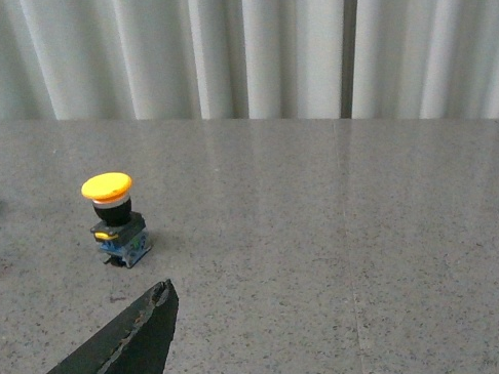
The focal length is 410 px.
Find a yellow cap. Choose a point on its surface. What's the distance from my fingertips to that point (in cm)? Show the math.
Where the fingertips would meet: pixel (328, 291), depth ≈ 10.0 cm
Yellow cap: pixel (105, 189), depth ≈ 32.3 cm
Ahead = object depth − fingertip depth = 32.3 − 10.0 = 22.3 cm
Right of the fingertips ≈ -16.0 cm
Down from the fingertips ≈ -3.1 cm
Distance = √(ahead² + right² + down²) = √(22.3² + (-16.0)² + (-3.1)²) = 27.6 cm
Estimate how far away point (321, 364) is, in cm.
27.0
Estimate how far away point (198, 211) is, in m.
0.436
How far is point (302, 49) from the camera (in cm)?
67.7
